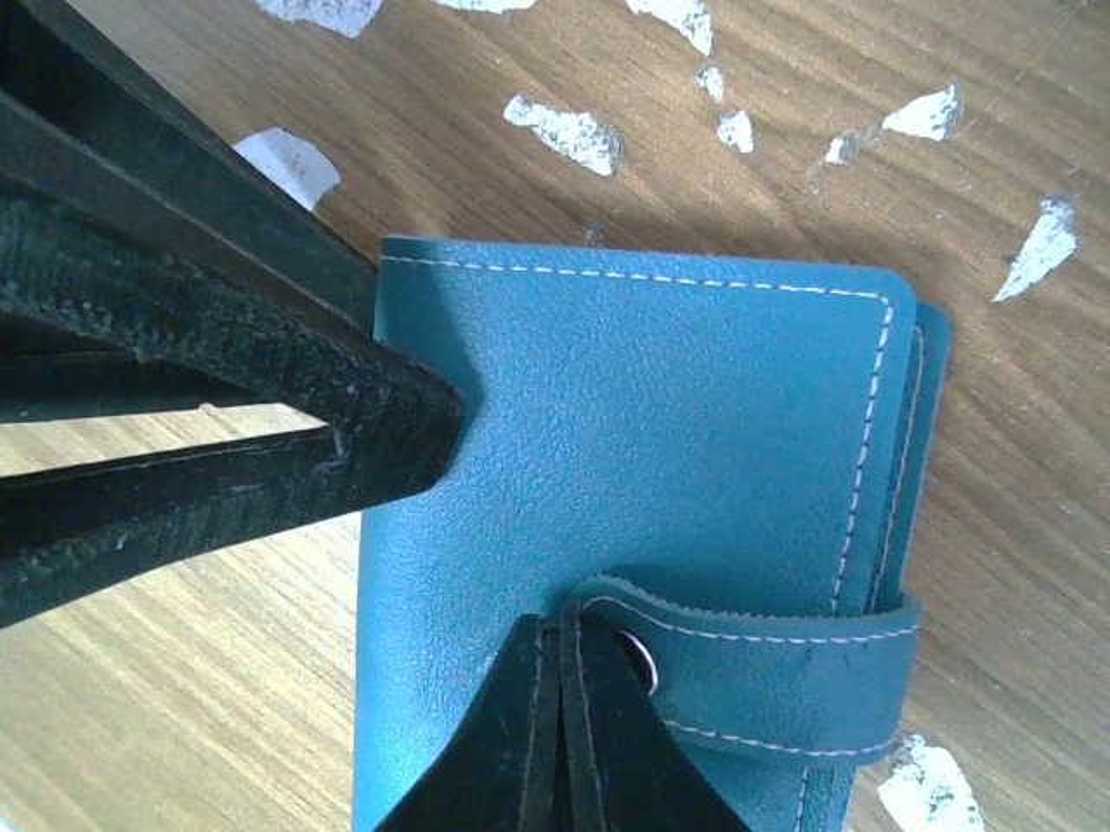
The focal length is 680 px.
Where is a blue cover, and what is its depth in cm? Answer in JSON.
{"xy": [691, 458], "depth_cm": 8.7}
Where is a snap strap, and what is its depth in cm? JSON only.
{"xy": [807, 692], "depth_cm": 8.5}
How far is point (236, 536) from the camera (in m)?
0.08
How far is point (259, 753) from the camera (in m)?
0.13
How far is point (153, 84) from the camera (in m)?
0.09
